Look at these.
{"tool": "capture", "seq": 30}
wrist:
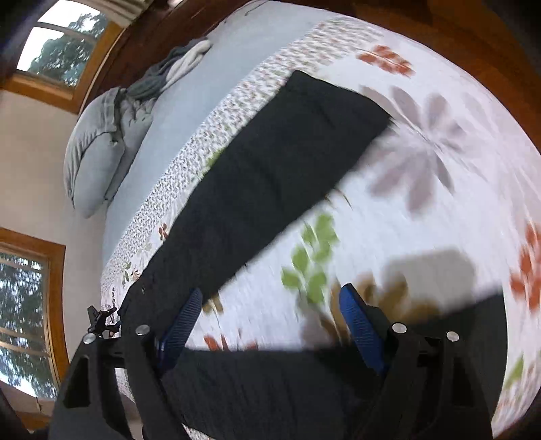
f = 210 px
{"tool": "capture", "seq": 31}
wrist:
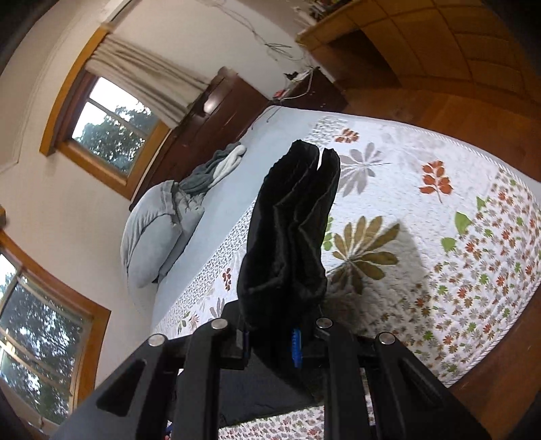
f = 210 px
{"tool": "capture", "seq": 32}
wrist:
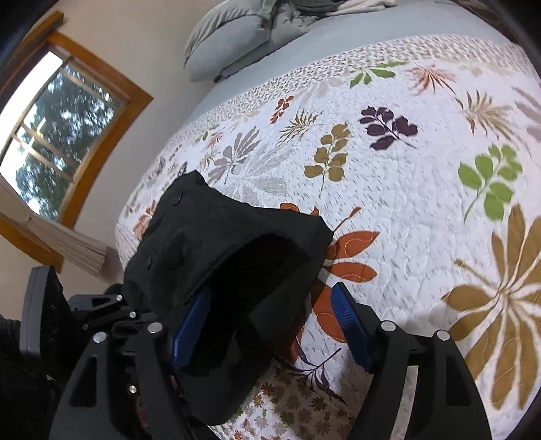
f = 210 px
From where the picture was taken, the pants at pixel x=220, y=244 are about 135 millimetres away.
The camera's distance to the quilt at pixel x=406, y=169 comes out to 159 millimetres.
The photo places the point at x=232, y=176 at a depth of 384 millimetres.
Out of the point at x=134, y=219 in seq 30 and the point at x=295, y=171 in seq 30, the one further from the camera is the point at x=134, y=219 in seq 30.
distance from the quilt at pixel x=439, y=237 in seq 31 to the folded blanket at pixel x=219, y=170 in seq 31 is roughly 1408 millimetres
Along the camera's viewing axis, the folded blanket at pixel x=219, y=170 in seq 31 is 1413 millimetres out.
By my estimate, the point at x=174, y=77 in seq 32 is 1442 millimetres from the camera.
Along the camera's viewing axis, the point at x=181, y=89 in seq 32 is 1534 millimetres out.
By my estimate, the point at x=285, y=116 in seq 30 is 257 millimetres from the camera.
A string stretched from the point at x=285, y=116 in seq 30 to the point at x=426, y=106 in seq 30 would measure 186 millimetres.
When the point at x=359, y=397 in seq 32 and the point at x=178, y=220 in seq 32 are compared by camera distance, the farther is the point at x=178, y=220 in seq 32.
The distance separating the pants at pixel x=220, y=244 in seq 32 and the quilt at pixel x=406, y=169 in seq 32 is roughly 175 millimetres.
